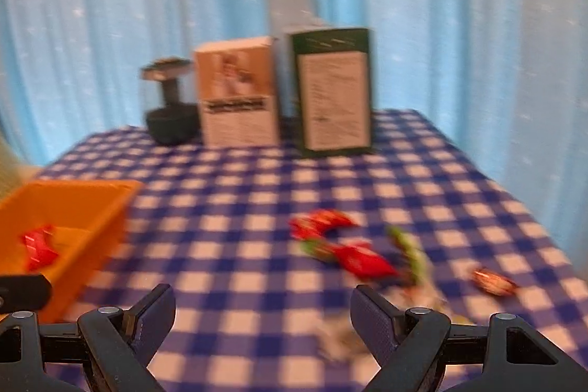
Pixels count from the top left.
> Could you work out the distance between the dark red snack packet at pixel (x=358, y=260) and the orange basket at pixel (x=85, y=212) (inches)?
14.0in
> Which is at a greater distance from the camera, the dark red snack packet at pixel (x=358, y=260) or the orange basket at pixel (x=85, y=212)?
the orange basket
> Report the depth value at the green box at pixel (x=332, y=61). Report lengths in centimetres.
54.4cm
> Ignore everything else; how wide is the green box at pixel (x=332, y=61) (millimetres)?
116mm
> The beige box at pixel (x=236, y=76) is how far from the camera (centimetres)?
64.6cm
